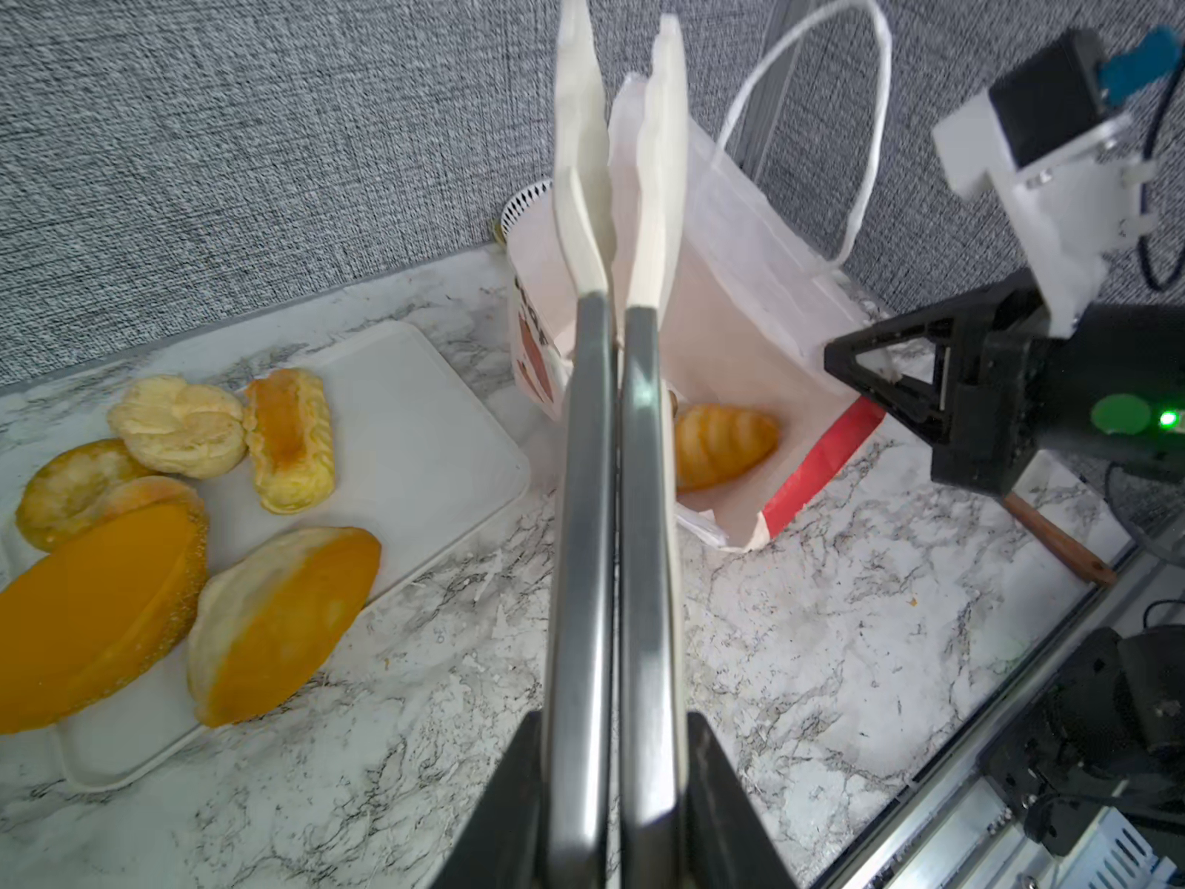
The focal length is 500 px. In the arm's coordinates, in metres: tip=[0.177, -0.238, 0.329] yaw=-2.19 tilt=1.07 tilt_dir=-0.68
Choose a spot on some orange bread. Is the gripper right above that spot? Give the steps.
Orange bread: at (93, 616)
Where the gripper would land: (606, 734)
Error right in the picture: about -0.311 m
Error up in the picture: about 0.089 m
Picture right, in the arm's axes = (cos(yaw), sin(yaw)) = (cos(-2.19), sin(-2.19)) = (-0.580, -0.814)
Picture up, in the arm's axes = (-sin(yaw), cos(yaw)) = (0.814, -0.580)
Move = error right * picture right + error up * picture up = -0.311 * (-0.580, -0.814) + 0.089 * (0.814, -0.580) = (0.253, 0.202) m
Goal = tip + move = (0.177, -0.238) + (0.253, 0.202) = (0.430, -0.036) m
Distance to move = sqrt(0.253^2 + 0.202^2) = 0.324 m
Lined up (within 0.02 m)? 0.324 >= 0.02, so no
